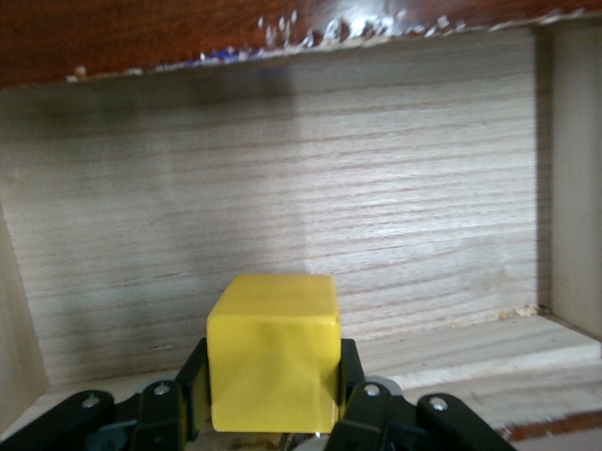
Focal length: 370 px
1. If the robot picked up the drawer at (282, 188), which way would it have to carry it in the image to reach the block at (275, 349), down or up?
down
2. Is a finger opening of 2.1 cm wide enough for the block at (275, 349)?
nope
